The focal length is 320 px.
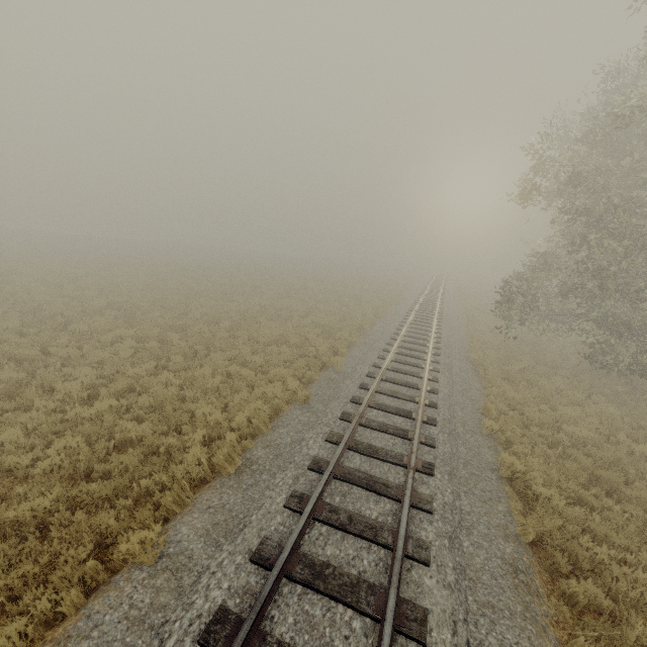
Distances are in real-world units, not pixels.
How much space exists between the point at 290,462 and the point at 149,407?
15.0 ft

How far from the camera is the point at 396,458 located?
729 cm

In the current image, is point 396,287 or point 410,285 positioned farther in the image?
point 410,285

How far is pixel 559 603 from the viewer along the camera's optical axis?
5188mm

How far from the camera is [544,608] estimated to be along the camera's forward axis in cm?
496

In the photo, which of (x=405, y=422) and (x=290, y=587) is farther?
(x=405, y=422)

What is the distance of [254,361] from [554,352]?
58.3 feet

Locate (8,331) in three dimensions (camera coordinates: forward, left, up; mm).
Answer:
(12453, 12122, -292)

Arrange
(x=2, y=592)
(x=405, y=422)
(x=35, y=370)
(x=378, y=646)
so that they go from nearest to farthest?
(x=378, y=646) → (x=2, y=592) → (x=405, y=422) → (x=35, y=370)

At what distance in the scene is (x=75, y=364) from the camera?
10.7 metres

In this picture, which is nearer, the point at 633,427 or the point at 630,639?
the point at 630,639

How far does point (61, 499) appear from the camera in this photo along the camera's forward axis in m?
5.65

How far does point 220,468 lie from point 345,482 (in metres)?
2.52

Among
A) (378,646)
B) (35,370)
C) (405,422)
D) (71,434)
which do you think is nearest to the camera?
(378,646)

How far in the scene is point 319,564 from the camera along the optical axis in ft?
15.5

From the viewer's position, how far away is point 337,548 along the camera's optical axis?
506 centimetres

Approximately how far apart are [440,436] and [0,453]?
957 cm

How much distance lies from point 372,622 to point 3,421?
30.4 ft

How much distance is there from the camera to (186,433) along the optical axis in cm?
808

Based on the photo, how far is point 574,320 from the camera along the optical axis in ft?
57.0

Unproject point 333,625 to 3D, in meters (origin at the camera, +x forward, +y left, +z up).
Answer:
(4.05, -0.12, -3.78)

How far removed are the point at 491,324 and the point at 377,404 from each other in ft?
64.9
